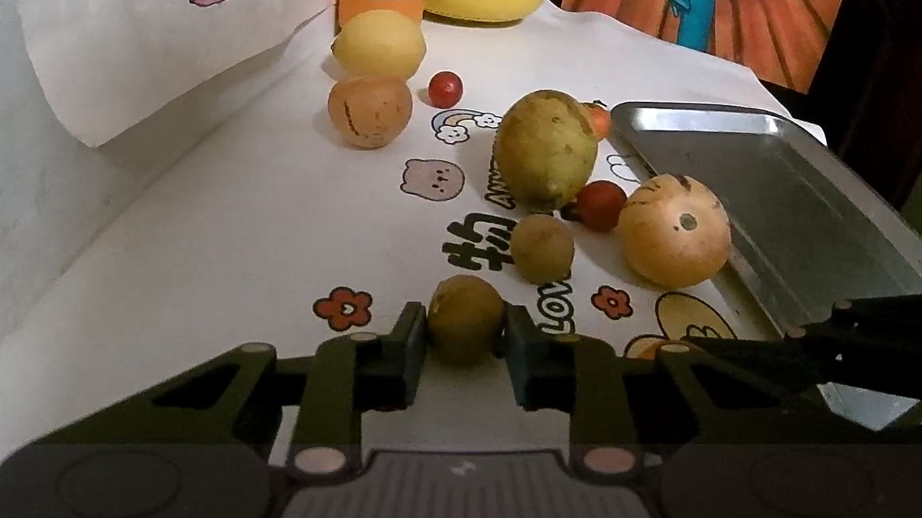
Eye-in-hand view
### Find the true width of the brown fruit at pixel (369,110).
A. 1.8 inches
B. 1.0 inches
A

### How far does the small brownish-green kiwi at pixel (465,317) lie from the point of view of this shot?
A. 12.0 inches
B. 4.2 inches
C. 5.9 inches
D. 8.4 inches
C

